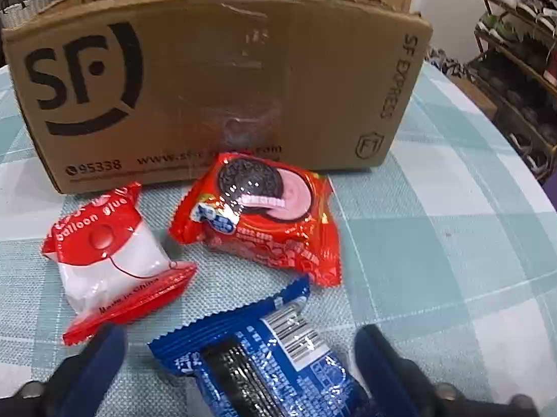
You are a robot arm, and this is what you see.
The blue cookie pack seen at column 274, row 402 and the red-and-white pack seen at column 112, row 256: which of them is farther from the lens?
Probably the red-and-white pack.

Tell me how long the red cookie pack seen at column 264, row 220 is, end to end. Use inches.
I'd put the red cookie pack seen at column 264, row 220 at 3.4 inches.

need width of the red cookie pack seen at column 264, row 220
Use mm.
I'd say 58 millimetres.

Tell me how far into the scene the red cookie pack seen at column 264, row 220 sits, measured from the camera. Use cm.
The camera is 15.7 centimetres from the red cookie pack seen at column 264, row 220.

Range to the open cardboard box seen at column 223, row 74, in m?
Around 0.140 metres.

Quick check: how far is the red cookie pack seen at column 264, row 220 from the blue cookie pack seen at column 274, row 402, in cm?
It comes to 8.8 centimetres.

